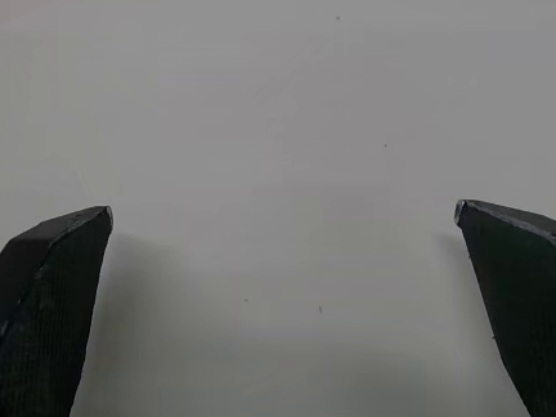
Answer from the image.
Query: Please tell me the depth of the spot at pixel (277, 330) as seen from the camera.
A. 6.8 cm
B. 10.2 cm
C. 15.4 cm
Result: B
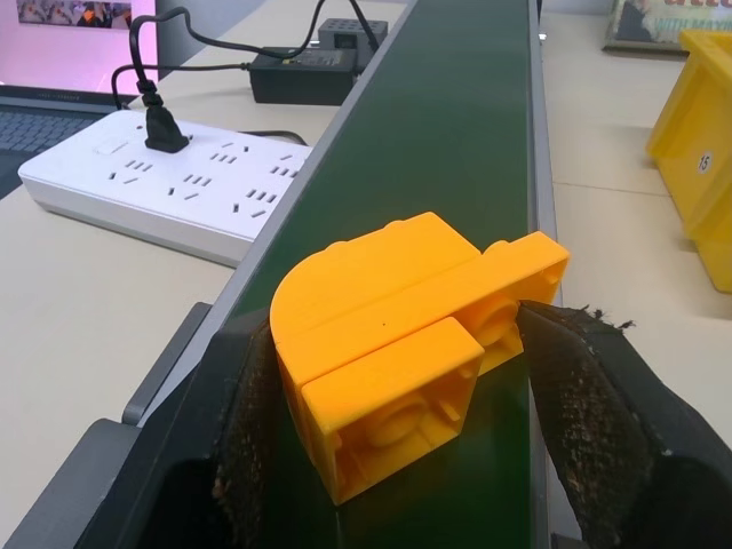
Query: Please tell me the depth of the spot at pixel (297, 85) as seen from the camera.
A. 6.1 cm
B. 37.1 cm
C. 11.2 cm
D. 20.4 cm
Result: B
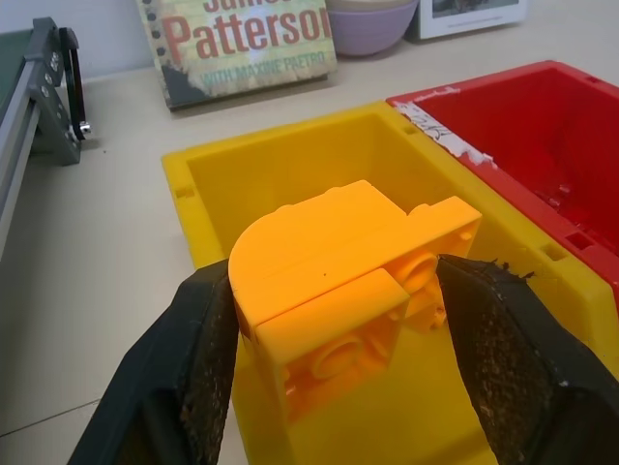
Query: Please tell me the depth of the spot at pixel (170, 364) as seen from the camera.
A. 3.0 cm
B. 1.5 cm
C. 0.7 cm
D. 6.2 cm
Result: D
